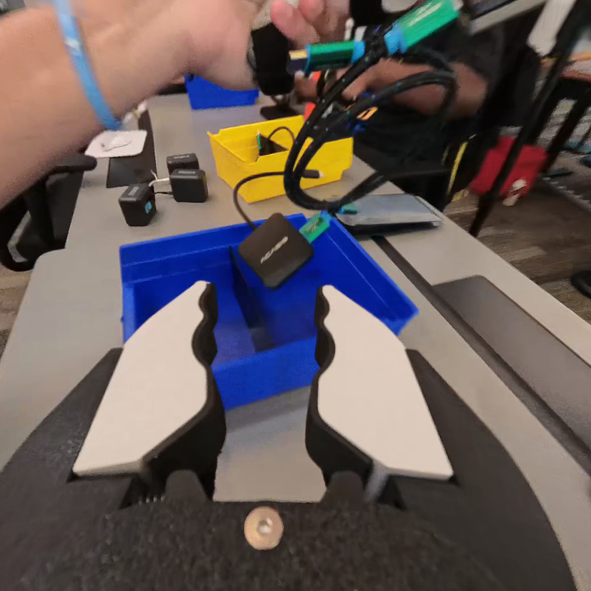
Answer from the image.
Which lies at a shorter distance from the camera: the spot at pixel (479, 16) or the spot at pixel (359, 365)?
the spot at pixel (359, 365)
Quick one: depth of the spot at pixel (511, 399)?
366 mm
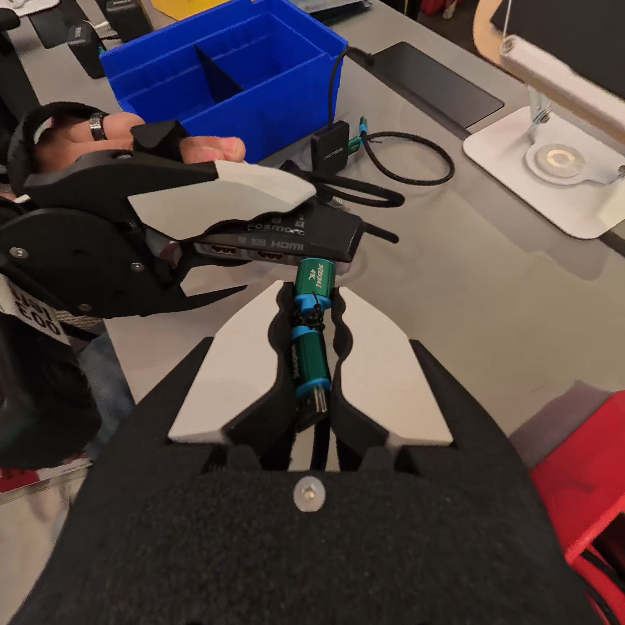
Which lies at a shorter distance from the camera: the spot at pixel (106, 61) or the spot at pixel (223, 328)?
the spot at pixel (223, 328)
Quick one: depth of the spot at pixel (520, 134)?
404 mm
